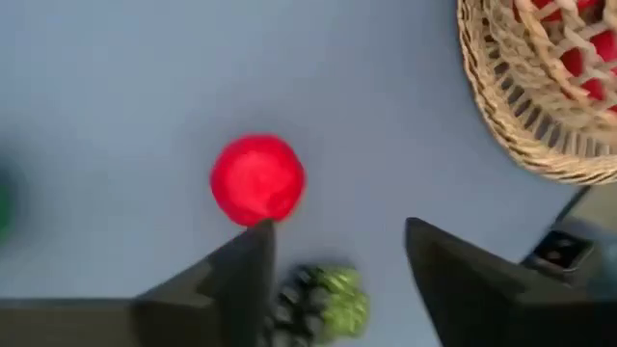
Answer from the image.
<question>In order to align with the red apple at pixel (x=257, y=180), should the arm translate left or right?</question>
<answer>Left.</answer>
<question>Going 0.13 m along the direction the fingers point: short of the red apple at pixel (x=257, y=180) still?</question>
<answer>no</answer>
